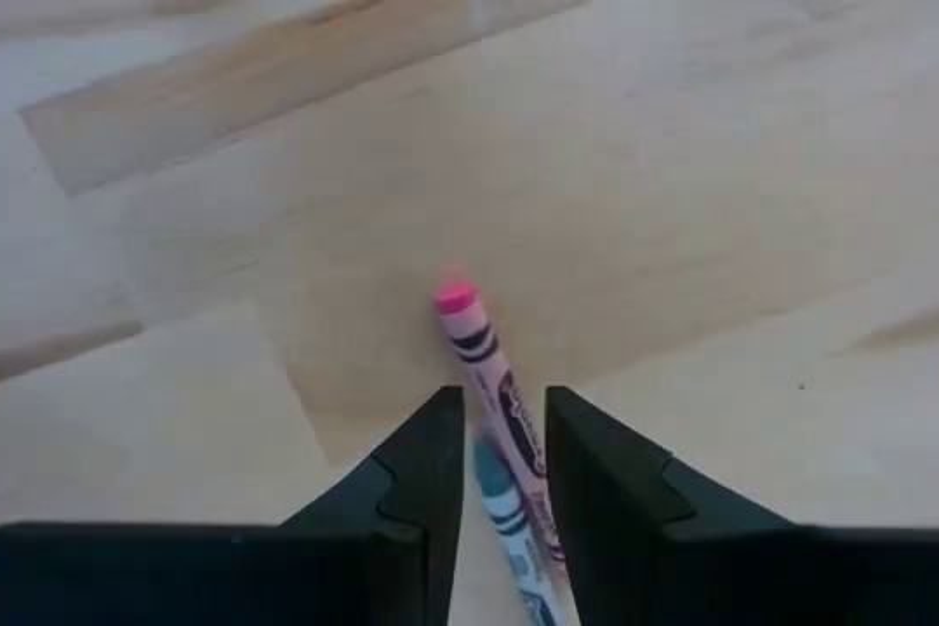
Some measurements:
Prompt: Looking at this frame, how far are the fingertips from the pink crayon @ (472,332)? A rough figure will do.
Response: About 2 centimetres

